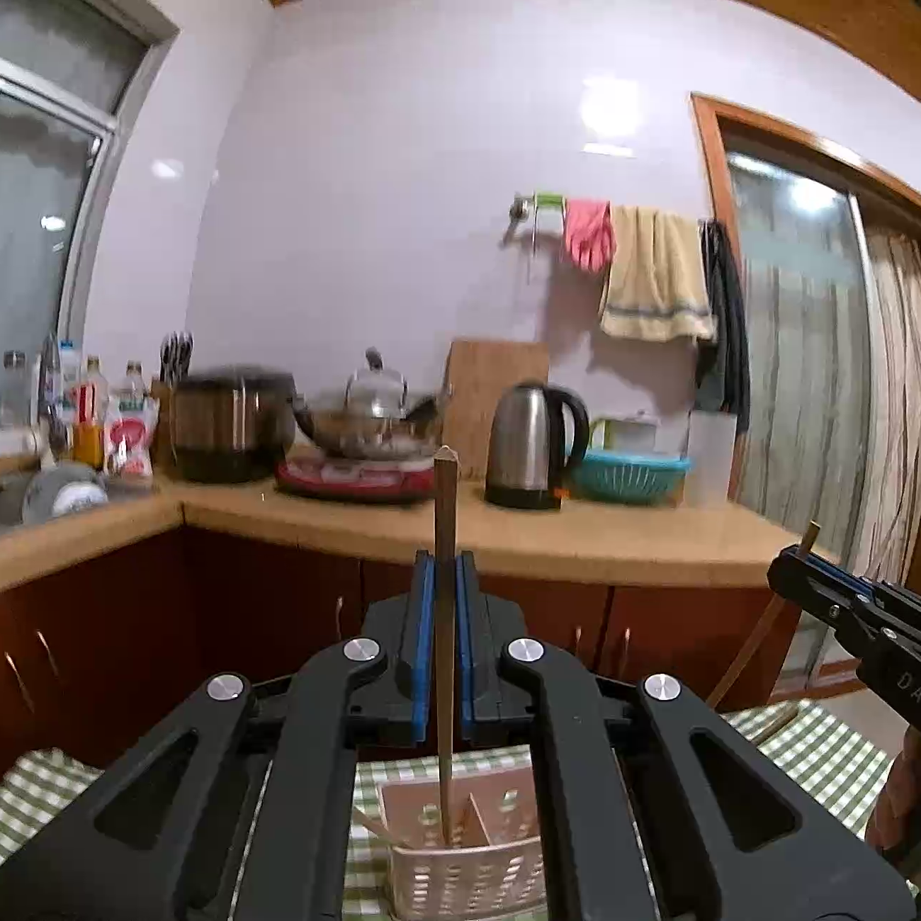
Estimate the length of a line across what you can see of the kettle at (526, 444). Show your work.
Real size: about 17.5 cm
Edge pixels: (490, 440), (584, 453)
Size in pixels = sqrt((584 - 490)^2 + (453 - 440)^2) = 95 px
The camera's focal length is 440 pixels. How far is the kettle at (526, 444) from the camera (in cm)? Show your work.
Depth = focal length * real size / size in pixels = 440 * 17.5 / 95 = 81.1 cm
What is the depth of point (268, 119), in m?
1.153
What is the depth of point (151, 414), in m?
0.850
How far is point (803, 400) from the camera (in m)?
1.174
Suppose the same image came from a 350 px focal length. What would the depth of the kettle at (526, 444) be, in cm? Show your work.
Depth = focal length * real size / size in pixels = 350 * 17.5 / 95 = 64.5 cm
